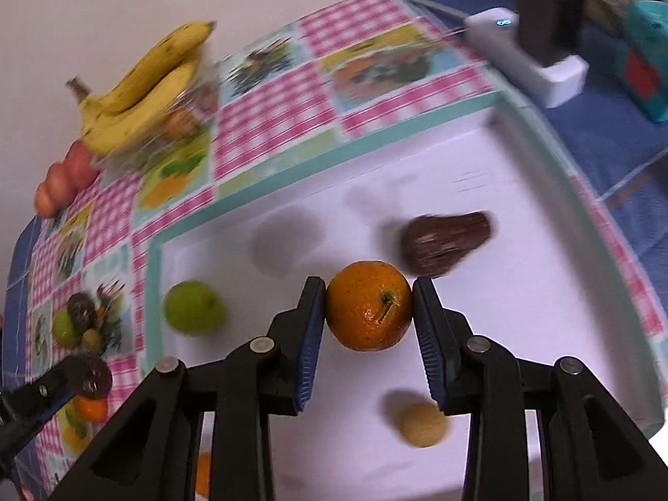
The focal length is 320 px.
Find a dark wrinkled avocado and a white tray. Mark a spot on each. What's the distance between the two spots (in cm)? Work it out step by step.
Dark wrinkled avocado: pixel (434, 242), depth ≈ 15.0 cm
White tray: pixel (540, 288), depth ≈ 15.2 cm
Gap across the image ≈ 7.0 cm
Depth gap = 15.2 - 15.0 = 0.2 cm
Distance = √(gap across the image² + depth gap²) = √(7.0² + 0.2²) = 7.0 cm
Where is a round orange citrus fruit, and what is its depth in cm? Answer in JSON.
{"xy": [368, 309], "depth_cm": 10.8}
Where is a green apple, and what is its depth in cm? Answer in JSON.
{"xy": [193, 307], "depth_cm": 17.0}
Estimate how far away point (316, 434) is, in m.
0.145
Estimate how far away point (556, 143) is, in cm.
19.4
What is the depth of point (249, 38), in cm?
38.1
